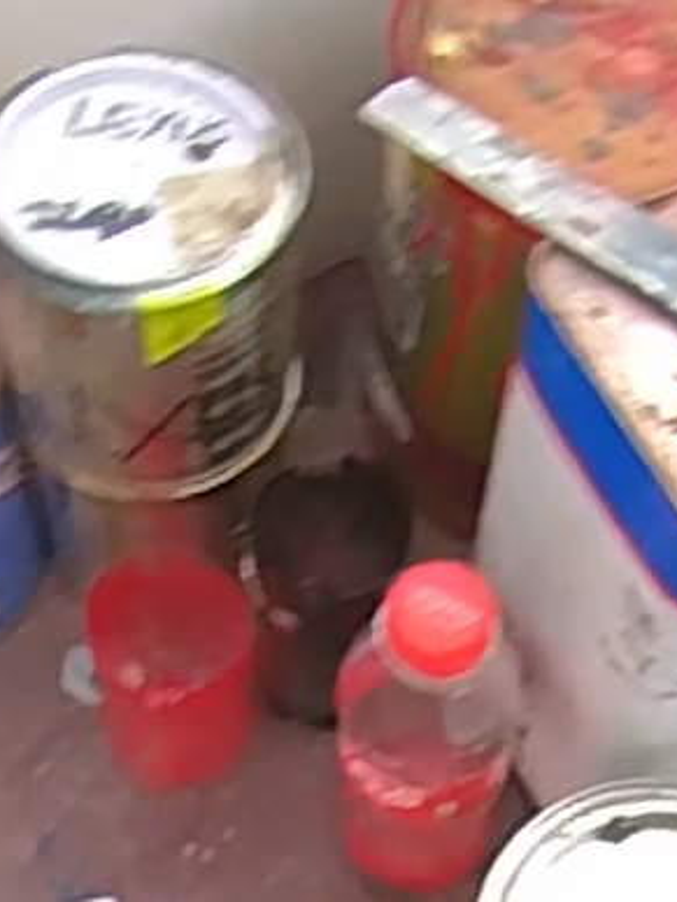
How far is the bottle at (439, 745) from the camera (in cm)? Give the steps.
Edges: (428, 561), (428, 892)
Real size ~ 10.4 cm
Size in pixels = 892 - 561 = 331 px
Focal length ~ 1610 px
Depth = focal length * real size / size in pixels = 1610 * 10.4 / 331 = 50.6 cm
